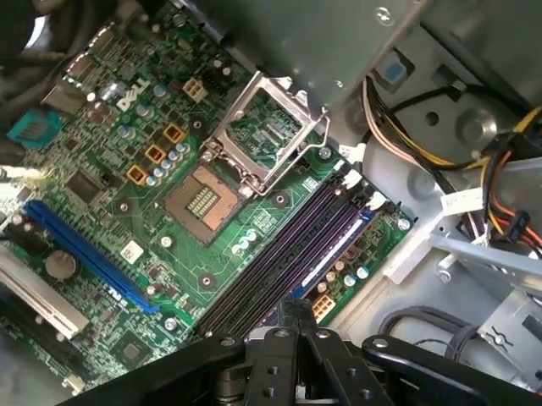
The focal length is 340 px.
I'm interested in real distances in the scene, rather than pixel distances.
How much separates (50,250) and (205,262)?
105 millimetres

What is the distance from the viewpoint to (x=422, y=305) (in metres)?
0.245

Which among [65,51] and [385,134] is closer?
[65,51]

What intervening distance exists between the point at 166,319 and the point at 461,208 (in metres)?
0.205

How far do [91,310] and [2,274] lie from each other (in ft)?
0.193

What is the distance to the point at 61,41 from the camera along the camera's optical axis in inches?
6.55

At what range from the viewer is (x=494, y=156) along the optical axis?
180 millimetres

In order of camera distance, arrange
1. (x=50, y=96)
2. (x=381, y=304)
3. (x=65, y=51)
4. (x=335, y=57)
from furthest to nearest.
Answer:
(x=381, y=304), (x=50, y=96), (x=65, y=51), (x=335, y=57)

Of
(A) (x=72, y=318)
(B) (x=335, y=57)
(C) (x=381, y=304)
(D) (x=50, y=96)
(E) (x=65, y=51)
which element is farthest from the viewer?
(C) (x=381, y=304)

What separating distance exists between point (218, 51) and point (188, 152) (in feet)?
0.233

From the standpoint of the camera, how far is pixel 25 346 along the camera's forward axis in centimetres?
23.1

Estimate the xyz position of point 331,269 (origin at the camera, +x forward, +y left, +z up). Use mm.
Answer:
(222, -40, -42)

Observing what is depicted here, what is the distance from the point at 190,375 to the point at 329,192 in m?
0.154

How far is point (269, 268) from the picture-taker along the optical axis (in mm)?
224

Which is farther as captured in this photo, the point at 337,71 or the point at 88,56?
the point at 88,56

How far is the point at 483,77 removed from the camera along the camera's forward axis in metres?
0.231

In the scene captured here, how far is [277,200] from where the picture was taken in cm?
22.7

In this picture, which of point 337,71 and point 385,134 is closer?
point 337,71

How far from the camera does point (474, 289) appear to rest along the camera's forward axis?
0.798 feet

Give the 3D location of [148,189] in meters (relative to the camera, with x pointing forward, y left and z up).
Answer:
(0.227, 0.083, 0.012)

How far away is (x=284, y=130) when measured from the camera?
226 mm

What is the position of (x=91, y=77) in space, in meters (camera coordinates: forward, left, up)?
(0.224, 0.122, 0.087)

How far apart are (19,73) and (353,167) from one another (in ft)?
0.637
